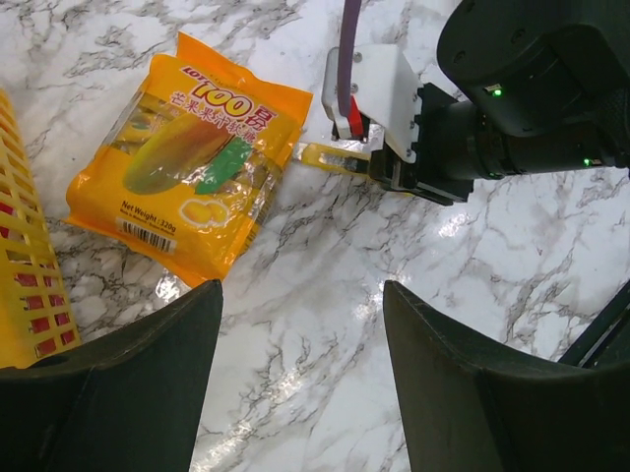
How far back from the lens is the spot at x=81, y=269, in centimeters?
About 33.0 cm.
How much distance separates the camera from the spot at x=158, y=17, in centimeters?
About 36.4 cm.
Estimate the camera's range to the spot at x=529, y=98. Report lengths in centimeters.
Around 18.2 cm.
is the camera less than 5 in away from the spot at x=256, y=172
no
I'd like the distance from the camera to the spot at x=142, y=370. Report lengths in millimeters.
The camera is 82 mm from the spot at x=142, y=370.
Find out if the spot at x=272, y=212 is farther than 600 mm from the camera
no
